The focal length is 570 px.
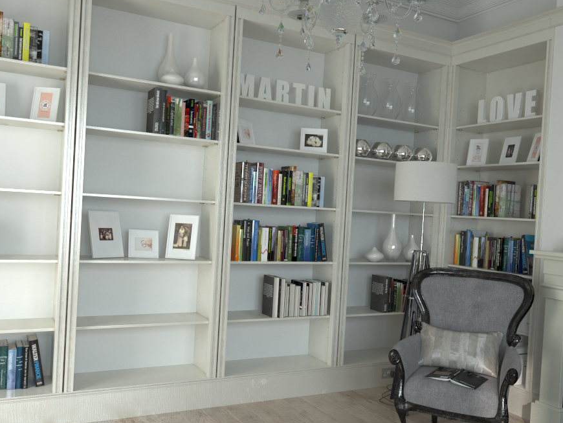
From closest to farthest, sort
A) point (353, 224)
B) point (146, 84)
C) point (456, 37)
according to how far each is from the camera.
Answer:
1. point (146, 84)
2. point (353, 224)
3. point (456, 37)

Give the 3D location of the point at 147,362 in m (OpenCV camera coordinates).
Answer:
(-0.94, 1.06, 4.05)

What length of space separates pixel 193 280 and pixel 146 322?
1.77ft

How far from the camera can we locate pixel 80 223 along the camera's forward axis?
345 centimetres

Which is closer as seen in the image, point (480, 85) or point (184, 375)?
point (184, 375)

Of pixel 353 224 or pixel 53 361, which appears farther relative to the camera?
pixel 353 224

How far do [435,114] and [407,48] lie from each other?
0.64m

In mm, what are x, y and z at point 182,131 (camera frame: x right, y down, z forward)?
(-650, -525, 3784)

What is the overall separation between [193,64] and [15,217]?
1.51 metres

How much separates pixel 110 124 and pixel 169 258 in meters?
0.98

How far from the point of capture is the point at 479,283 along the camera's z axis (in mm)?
3761

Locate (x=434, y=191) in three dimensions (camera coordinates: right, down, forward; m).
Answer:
(1.03, -0.13, 3.84)

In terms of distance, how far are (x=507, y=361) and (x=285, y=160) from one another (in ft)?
7.15

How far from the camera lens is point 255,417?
3.71 metres

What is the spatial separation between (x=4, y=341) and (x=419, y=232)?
3288 mm

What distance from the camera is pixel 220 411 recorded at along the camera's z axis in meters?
3.79

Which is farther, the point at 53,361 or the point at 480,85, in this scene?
the point at 480,85

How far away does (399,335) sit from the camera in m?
5.08

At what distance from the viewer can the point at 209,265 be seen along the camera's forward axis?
3991 mm

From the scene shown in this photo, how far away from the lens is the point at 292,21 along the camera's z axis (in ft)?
13.4

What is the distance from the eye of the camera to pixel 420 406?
3.32 m

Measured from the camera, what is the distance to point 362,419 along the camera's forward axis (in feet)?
12.4

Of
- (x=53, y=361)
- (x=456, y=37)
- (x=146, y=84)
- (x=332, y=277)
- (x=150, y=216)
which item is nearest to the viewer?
(x=53, y=361)
